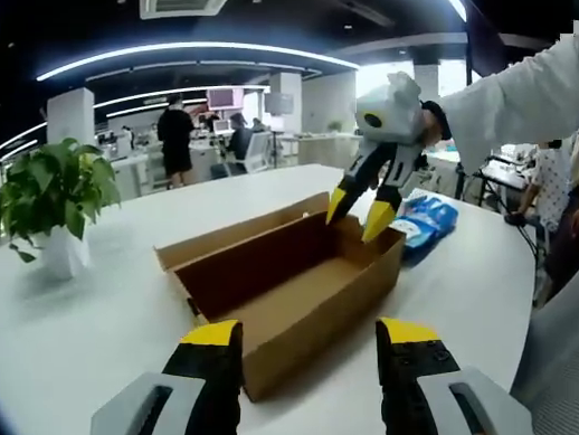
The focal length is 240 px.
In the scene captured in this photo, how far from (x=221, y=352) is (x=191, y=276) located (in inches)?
8.64

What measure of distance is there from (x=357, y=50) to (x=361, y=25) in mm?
836

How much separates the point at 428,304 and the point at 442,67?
5.269m

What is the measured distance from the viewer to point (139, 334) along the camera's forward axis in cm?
25.4

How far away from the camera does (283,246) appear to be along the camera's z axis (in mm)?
367

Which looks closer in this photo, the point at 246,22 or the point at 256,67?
the point at 246,22

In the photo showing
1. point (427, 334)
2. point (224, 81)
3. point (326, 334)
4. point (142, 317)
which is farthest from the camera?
point (224, 81)

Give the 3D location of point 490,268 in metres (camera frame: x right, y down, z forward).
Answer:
(0.395, 0.104, 0.335)

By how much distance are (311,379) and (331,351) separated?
0.150ft

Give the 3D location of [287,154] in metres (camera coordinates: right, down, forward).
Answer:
(-0.046, -1.285, 4.744)

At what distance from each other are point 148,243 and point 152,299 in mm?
229

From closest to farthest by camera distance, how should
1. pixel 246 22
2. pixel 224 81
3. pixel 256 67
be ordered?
pixel 246 22 < pixel 256 67 < pixel 224 81

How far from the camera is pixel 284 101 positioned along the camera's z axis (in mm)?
3639

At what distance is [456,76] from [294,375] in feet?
17.376

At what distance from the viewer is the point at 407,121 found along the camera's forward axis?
0.222 m

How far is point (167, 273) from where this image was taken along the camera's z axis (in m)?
0.397

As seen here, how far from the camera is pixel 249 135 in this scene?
8.948 ft

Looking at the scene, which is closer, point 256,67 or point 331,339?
point 331,339

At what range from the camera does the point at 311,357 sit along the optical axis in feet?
0.750

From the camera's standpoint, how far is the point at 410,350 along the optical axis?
0.067m

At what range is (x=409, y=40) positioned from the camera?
9.667ft

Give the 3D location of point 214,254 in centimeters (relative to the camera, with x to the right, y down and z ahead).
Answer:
(-9.8, 4.7, 29.1)

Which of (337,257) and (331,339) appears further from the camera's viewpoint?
(337,257)
